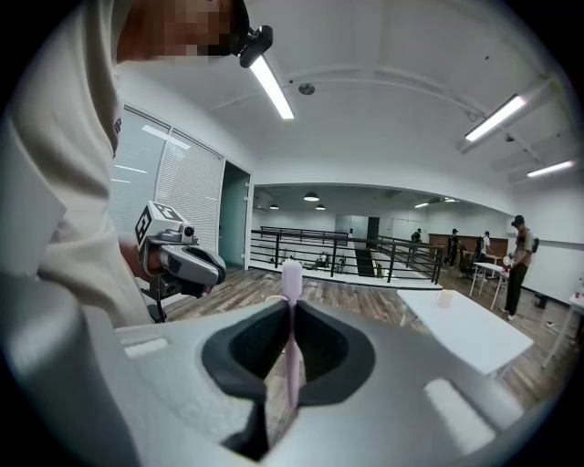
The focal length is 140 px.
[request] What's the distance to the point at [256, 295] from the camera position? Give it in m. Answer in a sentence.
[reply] It's roughly 2.08 m from the lens.
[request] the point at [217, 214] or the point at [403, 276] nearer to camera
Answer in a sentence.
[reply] The point at [217, 214] is closest.
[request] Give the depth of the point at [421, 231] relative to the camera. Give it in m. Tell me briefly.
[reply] Around 5.96 m.
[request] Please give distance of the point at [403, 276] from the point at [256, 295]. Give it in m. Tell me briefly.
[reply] Around 3.58 m, point to point.
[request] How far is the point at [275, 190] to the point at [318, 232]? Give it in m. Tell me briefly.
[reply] Best guess: 3.45 m.
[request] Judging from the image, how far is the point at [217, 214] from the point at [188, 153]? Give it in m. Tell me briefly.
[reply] roughly 1.12 m
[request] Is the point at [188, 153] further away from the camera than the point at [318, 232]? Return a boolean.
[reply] false
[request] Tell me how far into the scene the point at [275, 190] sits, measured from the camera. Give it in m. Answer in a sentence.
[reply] It's 7.48 m away.
